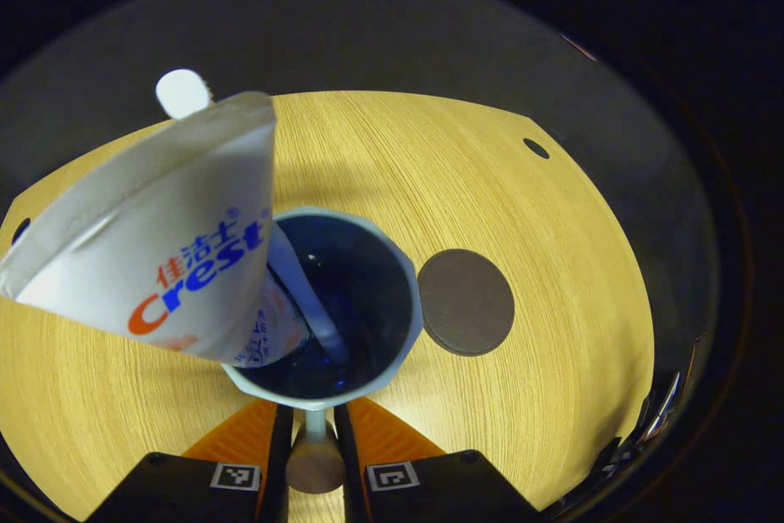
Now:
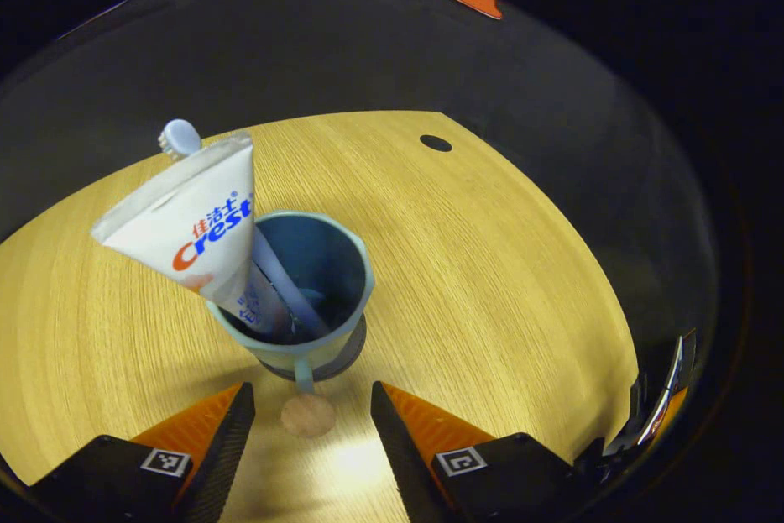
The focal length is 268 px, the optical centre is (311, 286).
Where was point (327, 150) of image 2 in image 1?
[474, 121]
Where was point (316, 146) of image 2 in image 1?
[465, 116]
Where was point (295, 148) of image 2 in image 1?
[452, 112]
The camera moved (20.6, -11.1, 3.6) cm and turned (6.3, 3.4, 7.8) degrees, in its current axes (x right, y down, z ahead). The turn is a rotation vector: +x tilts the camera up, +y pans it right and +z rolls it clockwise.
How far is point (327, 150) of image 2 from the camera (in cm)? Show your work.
In image 1: (474, 121)
Lens distortion: too large to triangulate
Depth by eye: about 34.9 cm
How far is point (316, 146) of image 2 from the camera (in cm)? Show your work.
In image 1: (465, 116)
Lens distortion: too large to triangulate
Depth by eye: about 35.0 cm
